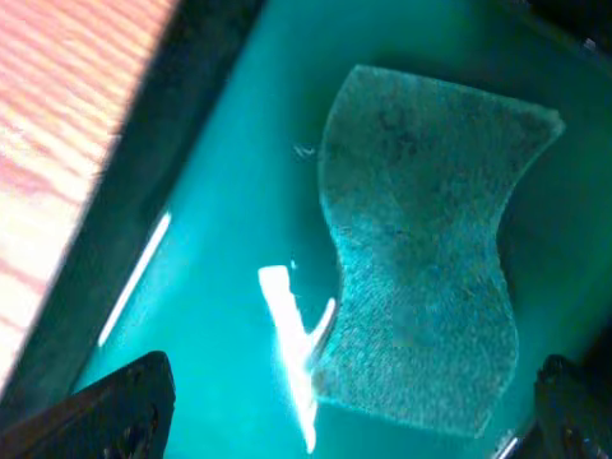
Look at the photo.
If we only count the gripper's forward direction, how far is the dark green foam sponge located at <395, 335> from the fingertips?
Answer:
4.7 cm.
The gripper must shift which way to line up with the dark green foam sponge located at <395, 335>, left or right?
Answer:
Right.
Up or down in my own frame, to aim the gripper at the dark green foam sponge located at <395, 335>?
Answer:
Down.
